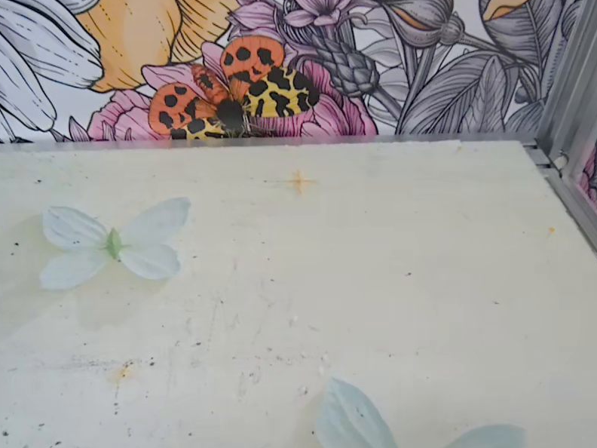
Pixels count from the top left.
At what distance from the camera does the point at (314, 159) appear?
approximately 16.9 in

What is the distance between the point at (43, 259) and the point at (246, 27), measured point to point?
approximately 9.2 in

Which sits in front relative to the camera, the point at (49, 86) or the point at (43, 259)?
the point at (43, 259)

which one is more distant the point at (142, 258) or the point at (246, 27)
the point at (246, 27)

Looking at this photo, what's the depth of the point at (323, 436)?
approximately 9.8 in

How far apart are the point at (185, 354) and the point at (314, 159) in real space, point to point?
approximately 8.0 in

How long would a straight line from the point at (49, 86) to the point at (142, 258) be?
approximately 7.9 in

Tell me the distance from the viewpoint to the point at (185, 354).
approximately 11.2 in

